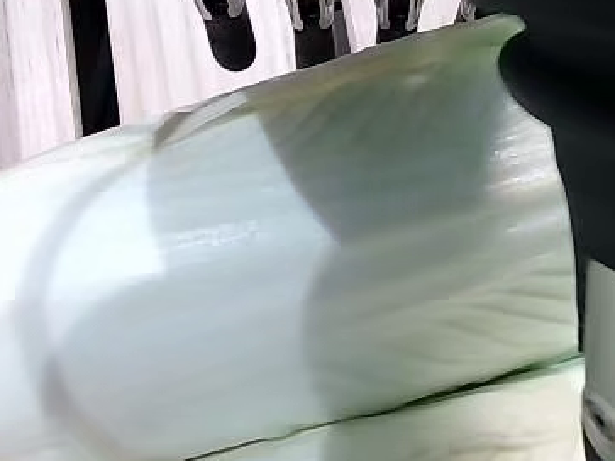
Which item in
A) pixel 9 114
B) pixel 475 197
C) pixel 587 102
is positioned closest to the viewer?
pixel 587 102

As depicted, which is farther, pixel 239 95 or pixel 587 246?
pixel 239 95

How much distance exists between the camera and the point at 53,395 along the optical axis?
0.360 feet

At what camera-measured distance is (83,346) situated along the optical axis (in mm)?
107

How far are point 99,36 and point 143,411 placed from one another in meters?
0.140

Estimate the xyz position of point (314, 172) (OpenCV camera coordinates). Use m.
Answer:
(0.001, -0.012, 0.108)

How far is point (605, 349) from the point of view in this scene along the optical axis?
0.239ft

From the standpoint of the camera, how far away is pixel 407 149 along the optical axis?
4.04 inches

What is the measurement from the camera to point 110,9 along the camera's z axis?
188mm

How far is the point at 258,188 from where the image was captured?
0.357ft

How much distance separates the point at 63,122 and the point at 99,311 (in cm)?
10.3

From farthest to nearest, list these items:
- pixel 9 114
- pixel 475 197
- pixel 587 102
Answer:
pixel 9 114 → pixel 475 197 → pixel 587 102

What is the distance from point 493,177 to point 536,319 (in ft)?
0.102

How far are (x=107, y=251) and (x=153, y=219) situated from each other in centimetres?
1.0

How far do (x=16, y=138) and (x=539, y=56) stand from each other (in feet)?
0.591

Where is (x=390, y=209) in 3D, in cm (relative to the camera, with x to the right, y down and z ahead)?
(1.6, -0.4, 10.1)

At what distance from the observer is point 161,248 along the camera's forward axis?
10.6 cm

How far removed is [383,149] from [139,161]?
0.055 metres

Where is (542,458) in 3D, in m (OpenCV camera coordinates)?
(0.045, 0.044, 0.102)

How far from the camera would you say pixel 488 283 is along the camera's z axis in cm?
10.5

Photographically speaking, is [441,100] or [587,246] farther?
[441,100]

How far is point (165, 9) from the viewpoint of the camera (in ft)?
0.615

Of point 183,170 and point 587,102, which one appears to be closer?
point 587,102
